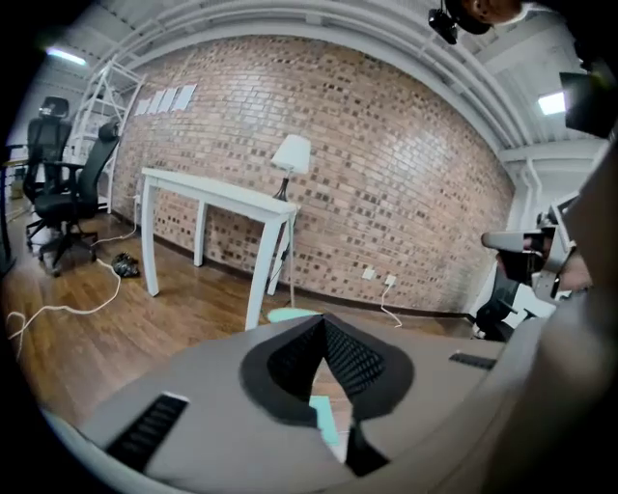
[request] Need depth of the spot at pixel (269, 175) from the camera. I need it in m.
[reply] 0.971 metres
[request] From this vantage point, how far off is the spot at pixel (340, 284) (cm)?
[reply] 120.8 centimetres
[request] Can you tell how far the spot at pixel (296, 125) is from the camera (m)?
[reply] 0.877 metres
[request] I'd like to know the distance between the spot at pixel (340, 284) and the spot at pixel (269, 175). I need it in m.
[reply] 1.031 metres
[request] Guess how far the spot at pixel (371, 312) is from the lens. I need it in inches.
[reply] 49.9 inches
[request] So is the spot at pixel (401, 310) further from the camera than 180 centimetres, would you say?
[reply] No
